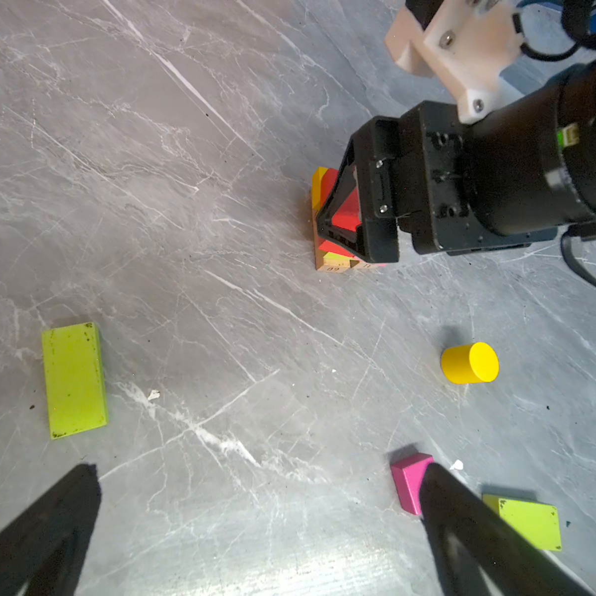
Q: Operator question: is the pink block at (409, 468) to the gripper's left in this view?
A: No.
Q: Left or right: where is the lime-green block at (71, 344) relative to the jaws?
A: Left.
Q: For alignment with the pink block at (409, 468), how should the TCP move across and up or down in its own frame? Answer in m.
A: 0.112 metres right; 0.132 metres down.
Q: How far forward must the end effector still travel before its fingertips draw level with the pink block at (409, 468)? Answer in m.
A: About 0.103 metres.
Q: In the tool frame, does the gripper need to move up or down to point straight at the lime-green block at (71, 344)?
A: Down.
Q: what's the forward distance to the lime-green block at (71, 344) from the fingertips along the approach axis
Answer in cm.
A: About 11.1 centimetres.
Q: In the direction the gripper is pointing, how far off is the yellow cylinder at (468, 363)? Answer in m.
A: About 0.154 metres.
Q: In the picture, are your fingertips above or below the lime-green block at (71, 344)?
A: Below.
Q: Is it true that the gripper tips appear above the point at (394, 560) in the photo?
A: Yes.
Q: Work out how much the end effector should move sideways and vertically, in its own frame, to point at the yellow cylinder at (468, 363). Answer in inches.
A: 6.7 inches right; 3.2 inches down.
